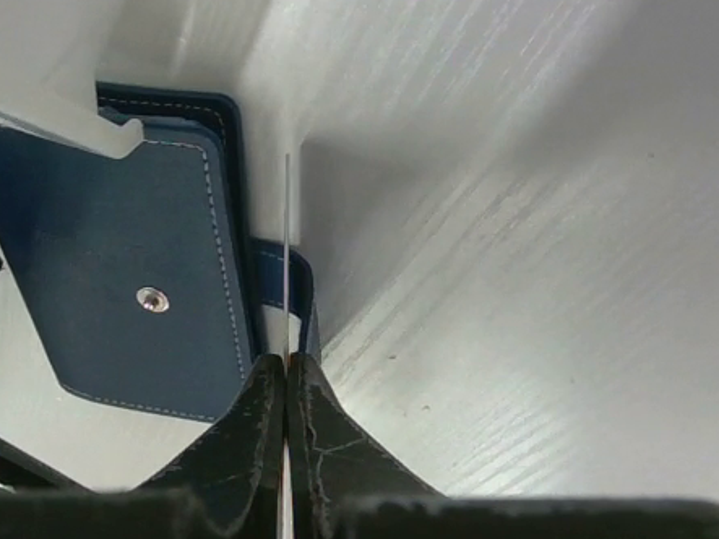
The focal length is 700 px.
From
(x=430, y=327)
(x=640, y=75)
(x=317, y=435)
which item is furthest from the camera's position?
(x=430, y=327)

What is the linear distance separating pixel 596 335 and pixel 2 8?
0.475 feet

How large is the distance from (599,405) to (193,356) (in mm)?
111

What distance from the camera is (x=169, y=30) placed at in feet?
0.513

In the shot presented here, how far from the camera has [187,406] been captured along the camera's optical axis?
0.705ft

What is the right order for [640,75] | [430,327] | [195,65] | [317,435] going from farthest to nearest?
[430,327] > [195,65] > [640,75] > [317,435]

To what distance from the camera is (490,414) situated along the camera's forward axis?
203mm

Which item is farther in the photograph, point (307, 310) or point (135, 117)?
point (307, 310)

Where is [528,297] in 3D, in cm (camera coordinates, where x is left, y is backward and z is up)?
(-4.1, -17.5, -0.7)

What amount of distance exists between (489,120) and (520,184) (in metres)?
0.016

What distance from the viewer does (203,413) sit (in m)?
0.216

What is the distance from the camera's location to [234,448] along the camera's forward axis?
0.091 meters

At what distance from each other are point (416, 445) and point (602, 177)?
10.7cm

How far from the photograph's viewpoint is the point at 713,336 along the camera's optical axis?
0.168 m

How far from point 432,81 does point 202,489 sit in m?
0.101

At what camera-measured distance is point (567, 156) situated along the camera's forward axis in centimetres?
15.1

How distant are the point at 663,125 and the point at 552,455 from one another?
0.340 ft

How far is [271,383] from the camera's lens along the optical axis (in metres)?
0.122

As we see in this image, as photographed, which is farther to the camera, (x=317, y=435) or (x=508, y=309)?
(x=508, y=309)

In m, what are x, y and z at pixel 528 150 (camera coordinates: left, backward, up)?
(-0.035, -0.152, 0.025)

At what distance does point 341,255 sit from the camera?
0.183 m

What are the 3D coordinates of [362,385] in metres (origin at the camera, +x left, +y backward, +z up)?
(-0.001, -0.211, -0.035)
